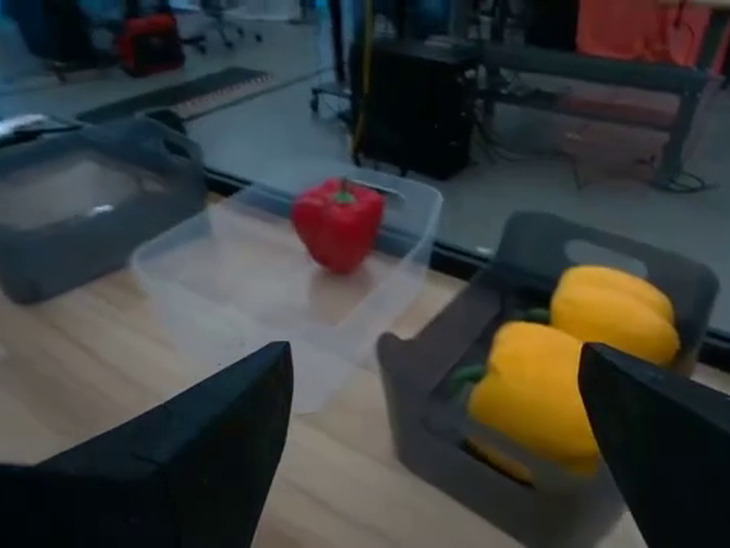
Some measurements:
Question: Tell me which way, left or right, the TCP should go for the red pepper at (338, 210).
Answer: left

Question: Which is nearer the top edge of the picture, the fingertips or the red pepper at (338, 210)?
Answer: the red pepper at (338, 210)

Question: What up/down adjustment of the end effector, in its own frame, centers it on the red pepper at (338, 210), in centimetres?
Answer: down by 3.1

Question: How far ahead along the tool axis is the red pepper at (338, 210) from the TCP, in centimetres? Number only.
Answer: 28.2

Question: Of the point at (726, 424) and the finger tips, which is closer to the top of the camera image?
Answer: the finger tips

